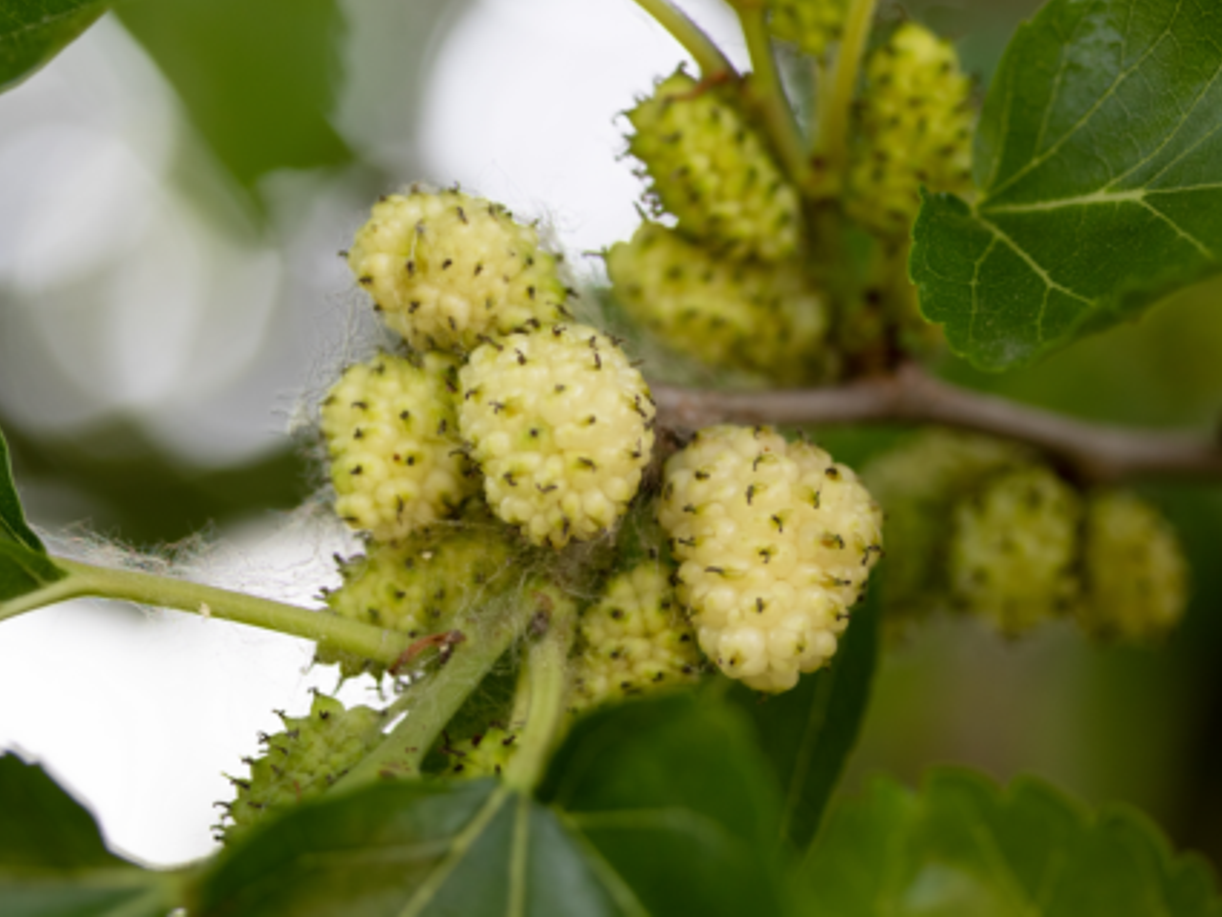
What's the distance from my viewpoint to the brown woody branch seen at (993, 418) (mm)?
170 millimeters
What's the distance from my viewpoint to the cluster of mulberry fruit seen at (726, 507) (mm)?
132 millimeters
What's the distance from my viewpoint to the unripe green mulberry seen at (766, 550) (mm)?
130 millimeters
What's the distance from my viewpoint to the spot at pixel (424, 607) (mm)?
135 millimeters
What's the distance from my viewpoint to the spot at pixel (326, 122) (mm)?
234 millimeters
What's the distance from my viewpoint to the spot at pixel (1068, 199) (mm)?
137 millimeters
